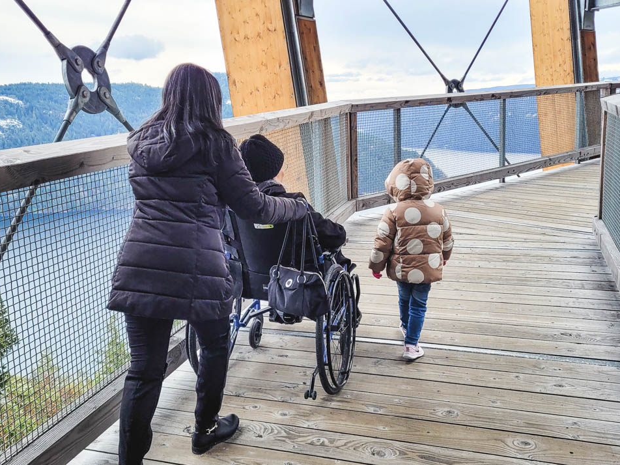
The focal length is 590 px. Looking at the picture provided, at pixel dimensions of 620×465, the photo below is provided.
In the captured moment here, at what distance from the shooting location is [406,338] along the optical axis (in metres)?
2.58

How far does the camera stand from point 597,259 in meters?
3.82

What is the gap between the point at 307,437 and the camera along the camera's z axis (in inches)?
79.5

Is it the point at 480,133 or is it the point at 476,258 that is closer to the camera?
the point at 476,258

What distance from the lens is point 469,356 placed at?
2.60m

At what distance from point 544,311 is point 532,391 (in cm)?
90

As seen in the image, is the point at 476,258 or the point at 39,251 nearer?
the point at 39,251

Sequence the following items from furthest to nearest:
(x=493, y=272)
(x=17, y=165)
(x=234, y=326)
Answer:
1. (x=493, y=272)
2. (x=234, y=326)
3. (x=17, y=165)

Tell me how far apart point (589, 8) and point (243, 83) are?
6139 millimetres

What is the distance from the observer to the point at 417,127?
5.32m

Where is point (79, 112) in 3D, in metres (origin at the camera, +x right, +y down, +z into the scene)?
(-1.44, -0.75, 3.66)

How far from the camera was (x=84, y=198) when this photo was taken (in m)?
1.72

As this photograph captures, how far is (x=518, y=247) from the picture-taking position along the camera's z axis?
164 inches

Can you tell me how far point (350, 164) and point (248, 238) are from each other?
2832mm

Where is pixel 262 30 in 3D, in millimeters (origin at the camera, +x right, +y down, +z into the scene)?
(-423, -1786, 5177)

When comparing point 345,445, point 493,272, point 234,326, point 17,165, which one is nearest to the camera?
point 17,165

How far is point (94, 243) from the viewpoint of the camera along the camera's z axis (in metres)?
1.80

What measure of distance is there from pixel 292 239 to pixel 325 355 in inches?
19.3

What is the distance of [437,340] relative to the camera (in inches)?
110

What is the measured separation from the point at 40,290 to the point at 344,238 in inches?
43.8

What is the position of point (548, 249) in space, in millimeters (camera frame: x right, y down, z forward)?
(1653, 119, 4074)

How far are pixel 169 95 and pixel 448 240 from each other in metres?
1.42

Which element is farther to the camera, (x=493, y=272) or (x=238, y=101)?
(x=238, y=101)
